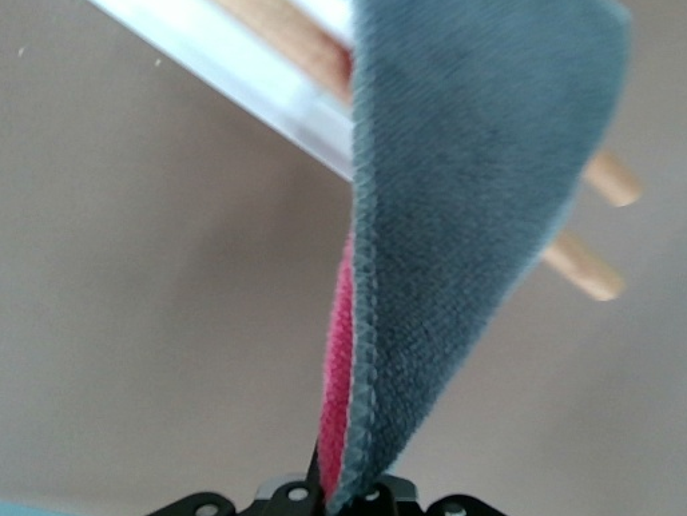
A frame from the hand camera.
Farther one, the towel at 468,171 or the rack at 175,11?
rack
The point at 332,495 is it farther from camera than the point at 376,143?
No.
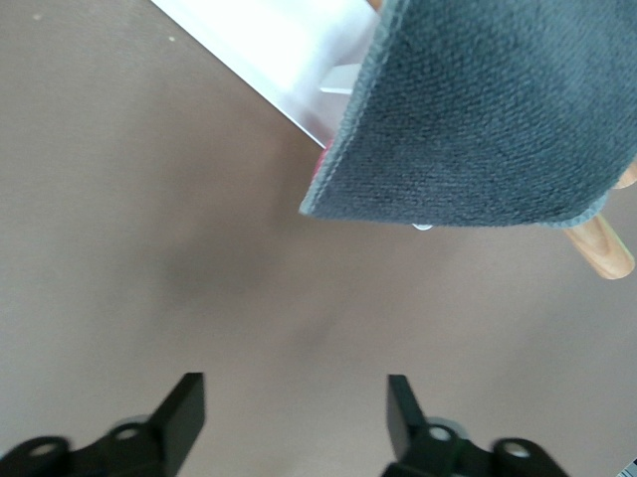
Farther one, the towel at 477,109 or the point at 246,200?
point at 246,200
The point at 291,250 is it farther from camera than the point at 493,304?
No.
